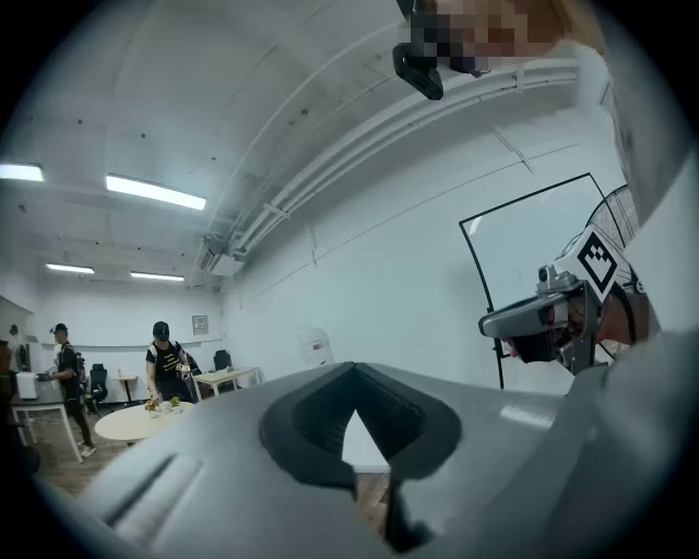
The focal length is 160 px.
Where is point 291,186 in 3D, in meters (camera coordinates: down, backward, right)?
(-0.959, -1.492, -0.622)

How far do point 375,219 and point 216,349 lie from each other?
5289 millimetres

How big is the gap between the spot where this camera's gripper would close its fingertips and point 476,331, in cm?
135.2

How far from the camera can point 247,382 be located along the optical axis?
3.054 meters

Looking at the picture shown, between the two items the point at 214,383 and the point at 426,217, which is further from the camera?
the point at 214,383

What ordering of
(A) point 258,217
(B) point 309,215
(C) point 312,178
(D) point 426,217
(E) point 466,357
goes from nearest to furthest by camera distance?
(E) point 466,357 → (D) point 426,217 → (C) point 312,178 → (A) point 258,217 → (B) point 309,215

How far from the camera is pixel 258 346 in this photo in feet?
9.009

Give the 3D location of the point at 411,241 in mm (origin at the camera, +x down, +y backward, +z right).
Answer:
(-335, -1376, 516)

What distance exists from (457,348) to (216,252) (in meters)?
3.621

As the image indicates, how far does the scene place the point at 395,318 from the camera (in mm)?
1409

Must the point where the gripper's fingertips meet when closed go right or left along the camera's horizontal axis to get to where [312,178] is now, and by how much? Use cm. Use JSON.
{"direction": "left", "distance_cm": 41.7}

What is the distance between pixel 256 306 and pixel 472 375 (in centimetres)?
329.7

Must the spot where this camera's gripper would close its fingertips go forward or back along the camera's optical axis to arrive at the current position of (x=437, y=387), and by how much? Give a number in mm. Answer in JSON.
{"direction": "back", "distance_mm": 43}

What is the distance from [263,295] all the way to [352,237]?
1.961 meters

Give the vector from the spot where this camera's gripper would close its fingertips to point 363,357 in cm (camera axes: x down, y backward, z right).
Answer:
(72.4, -144.8, 10.2)

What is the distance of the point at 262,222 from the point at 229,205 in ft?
3.255

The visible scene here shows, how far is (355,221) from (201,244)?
8.128 feet

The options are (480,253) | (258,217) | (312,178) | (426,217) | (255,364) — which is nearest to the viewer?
(480,253)

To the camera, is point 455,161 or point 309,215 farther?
point 309,215

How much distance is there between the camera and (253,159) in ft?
5.675

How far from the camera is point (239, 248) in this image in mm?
2320

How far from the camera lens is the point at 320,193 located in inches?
82.09

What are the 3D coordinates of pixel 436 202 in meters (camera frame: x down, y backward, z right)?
(-0.675, -1.265, 0.730)

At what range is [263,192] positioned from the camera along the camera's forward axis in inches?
76.70

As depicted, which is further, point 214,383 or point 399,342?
point 214,383

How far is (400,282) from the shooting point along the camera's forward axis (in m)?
1.410

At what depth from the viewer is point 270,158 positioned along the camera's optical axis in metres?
1.812
